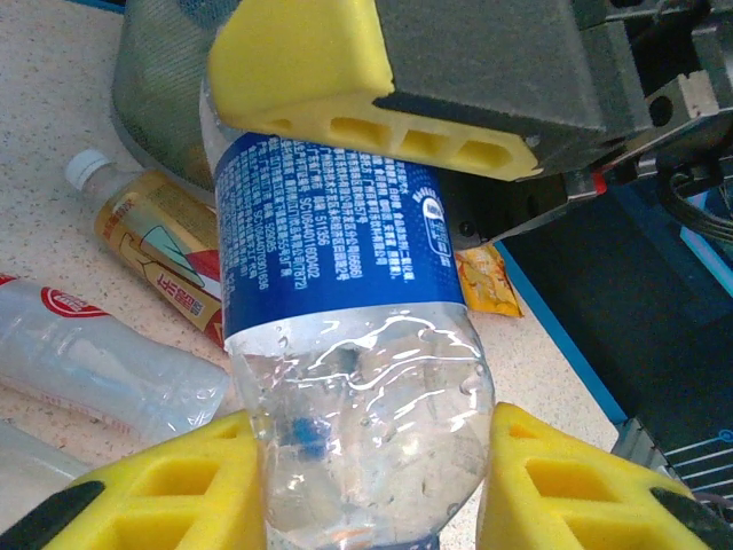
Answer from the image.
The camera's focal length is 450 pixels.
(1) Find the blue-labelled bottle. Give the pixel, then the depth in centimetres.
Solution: (x=332, y=228), 8 cm
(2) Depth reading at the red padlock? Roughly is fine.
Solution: No red padlock in view, so I can't say.
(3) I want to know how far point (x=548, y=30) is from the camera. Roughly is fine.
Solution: Approximately 7 cm.
